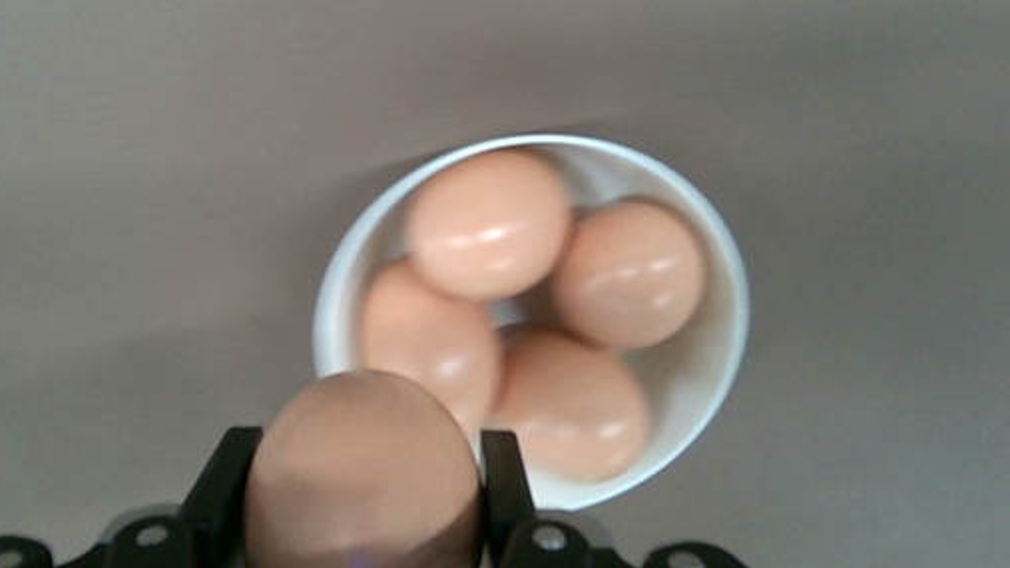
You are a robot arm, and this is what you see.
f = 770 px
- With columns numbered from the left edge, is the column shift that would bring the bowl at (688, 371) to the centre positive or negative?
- Negative
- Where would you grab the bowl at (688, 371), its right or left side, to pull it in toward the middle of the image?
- Left
